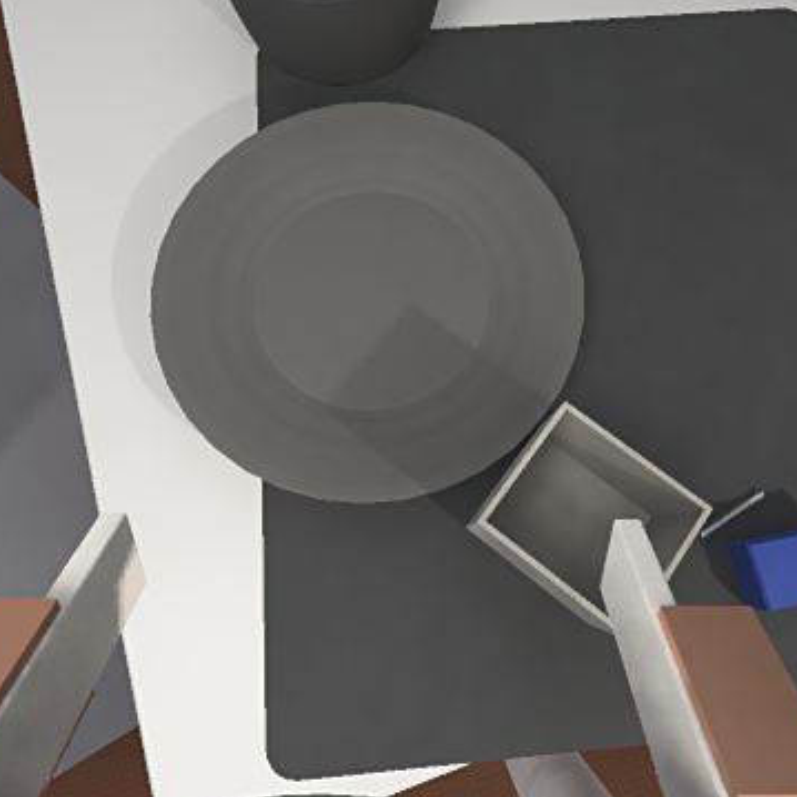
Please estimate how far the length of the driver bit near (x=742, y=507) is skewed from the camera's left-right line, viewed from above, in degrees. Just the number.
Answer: 31
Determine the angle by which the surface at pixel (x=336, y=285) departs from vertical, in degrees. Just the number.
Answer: 90
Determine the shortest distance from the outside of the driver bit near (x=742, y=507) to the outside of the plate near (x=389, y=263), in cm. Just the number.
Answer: 9.6
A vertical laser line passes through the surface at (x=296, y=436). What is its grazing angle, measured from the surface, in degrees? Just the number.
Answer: 69
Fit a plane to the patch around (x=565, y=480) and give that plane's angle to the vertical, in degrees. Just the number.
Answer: 90
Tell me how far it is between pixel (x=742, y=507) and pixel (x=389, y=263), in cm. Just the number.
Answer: 22.1
